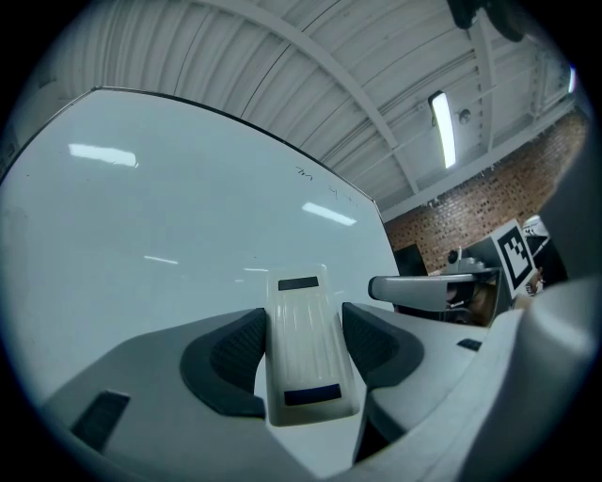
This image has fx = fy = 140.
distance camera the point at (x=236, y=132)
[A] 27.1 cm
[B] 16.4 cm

[A]

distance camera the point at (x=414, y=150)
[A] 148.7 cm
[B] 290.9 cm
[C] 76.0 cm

[A]

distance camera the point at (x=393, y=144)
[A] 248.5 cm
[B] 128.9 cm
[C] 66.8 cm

[B]

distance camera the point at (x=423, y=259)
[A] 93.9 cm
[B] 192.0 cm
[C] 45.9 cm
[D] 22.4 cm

[B]

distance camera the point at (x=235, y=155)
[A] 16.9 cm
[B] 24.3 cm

[B]

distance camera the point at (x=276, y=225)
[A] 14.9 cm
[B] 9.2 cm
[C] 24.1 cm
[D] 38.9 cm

[C]

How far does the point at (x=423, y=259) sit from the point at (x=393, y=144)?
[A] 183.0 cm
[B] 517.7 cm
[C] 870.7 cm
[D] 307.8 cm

[A]

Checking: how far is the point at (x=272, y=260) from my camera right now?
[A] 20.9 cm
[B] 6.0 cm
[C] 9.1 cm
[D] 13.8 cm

[A]

